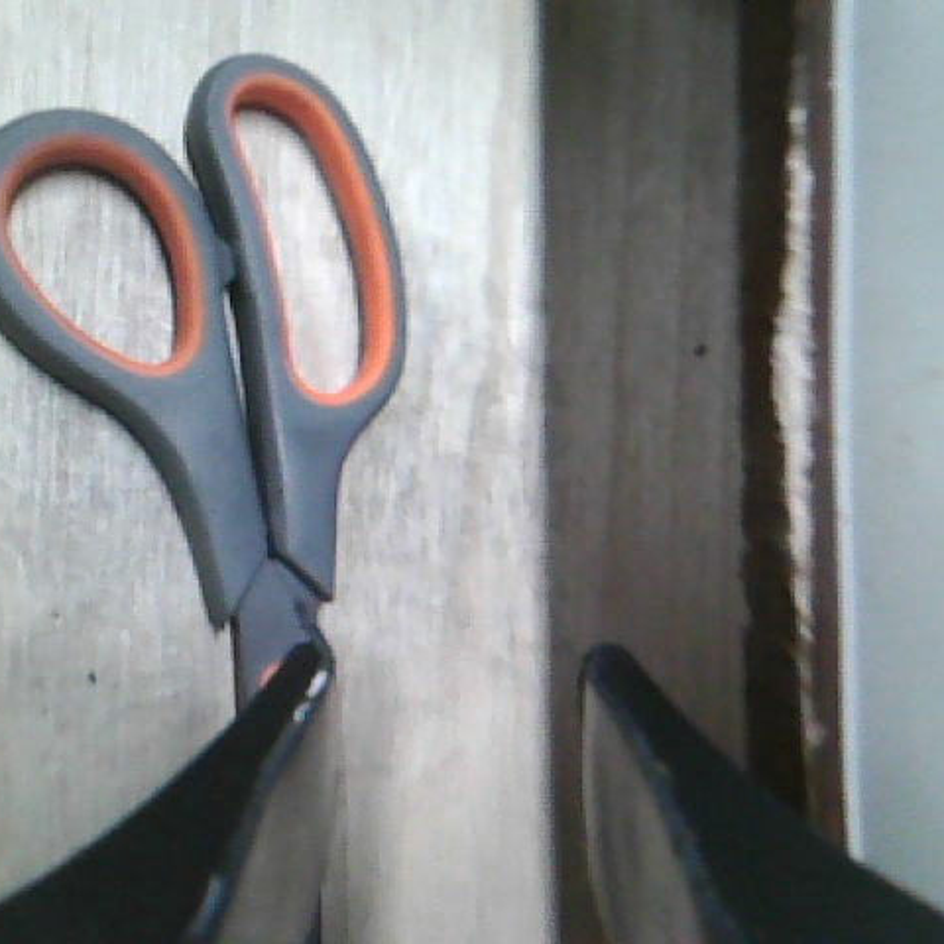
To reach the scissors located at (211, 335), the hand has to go left.
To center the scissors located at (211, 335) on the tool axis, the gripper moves 5.0 centimeters left and 2.8 centimeters up.
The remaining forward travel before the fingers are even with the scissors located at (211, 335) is 7.8 centimeters.
